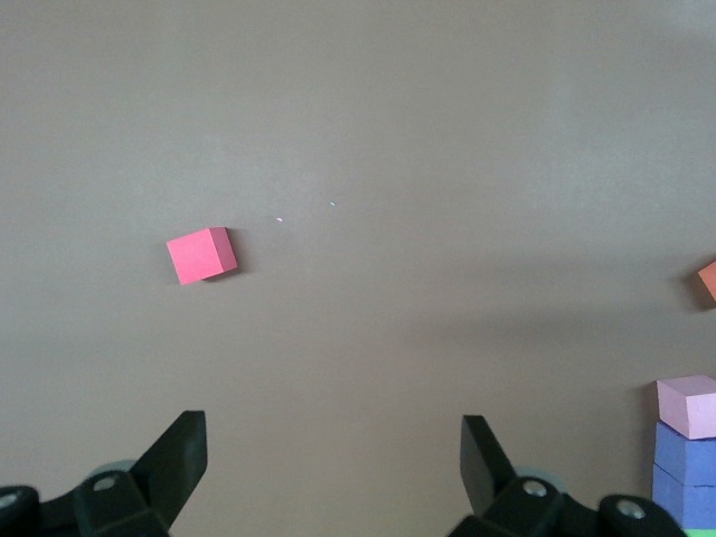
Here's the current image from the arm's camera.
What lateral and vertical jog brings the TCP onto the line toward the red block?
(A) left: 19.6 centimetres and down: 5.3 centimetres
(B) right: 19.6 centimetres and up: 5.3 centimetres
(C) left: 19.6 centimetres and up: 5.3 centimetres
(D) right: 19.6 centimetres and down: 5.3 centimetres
(C) left: 19.6 centimetres and up: 5.3 centimetres
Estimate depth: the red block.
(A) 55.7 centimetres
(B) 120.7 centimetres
(A) 55.7 centimetres
